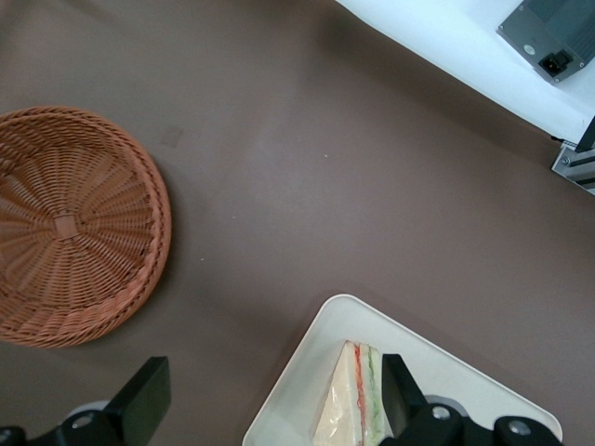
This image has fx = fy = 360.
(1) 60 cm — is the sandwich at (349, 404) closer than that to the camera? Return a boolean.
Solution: True
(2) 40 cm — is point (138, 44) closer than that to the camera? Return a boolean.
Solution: False
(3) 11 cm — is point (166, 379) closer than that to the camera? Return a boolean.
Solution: False
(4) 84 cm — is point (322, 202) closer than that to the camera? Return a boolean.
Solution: True
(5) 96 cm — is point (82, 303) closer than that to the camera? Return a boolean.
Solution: True
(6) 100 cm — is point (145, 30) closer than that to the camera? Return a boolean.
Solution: True
